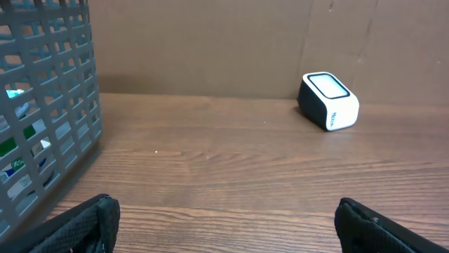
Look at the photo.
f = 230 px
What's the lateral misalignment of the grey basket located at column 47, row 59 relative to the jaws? 18.6 cm left.
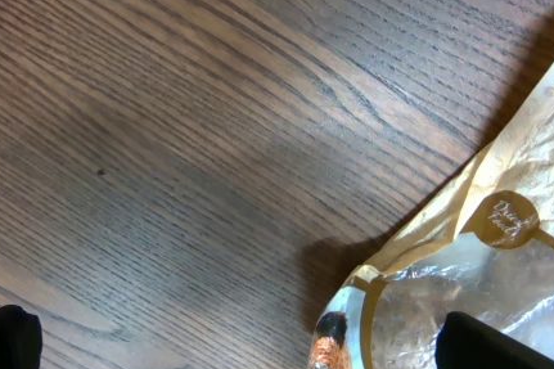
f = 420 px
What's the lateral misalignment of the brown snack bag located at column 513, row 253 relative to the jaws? 10.8 cm right.
